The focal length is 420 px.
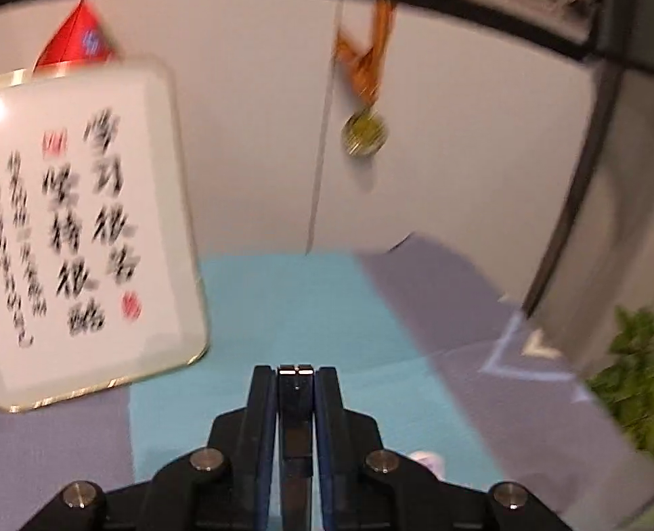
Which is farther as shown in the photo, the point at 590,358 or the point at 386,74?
the point at 590,358

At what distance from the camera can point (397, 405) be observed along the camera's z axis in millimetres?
312

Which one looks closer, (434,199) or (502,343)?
(502,343)

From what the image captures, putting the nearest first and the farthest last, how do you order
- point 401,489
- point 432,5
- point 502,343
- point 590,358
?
point 401,489
point 502,343
point 432,5
point 590,358

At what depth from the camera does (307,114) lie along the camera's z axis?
57.0 cm

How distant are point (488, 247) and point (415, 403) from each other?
560 mm

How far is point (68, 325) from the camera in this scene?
10.02 inches

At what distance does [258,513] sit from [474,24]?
0.701 metres

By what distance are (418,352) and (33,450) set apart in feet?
1.074

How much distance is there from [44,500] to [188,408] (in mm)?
128

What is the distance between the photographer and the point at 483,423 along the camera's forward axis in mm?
304

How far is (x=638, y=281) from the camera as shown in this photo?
25.62 inches

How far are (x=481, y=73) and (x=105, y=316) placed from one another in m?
0.626

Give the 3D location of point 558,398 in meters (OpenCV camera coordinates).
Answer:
(0.221, 0.123, 0.335)

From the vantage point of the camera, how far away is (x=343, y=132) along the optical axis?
0.599 meters

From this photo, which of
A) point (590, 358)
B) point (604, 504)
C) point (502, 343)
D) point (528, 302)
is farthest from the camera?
point (528, 302)

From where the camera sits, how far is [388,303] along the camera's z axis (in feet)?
1.404

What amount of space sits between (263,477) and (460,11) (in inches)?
26.96

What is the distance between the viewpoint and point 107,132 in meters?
0.258

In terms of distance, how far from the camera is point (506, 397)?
0.332m

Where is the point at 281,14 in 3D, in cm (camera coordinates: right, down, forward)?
(-5.6, -33.6, 48.1)

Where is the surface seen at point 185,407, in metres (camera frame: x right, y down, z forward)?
(-0.102, 0.104, 0.279)

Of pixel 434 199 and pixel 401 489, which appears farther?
pixel 434 199
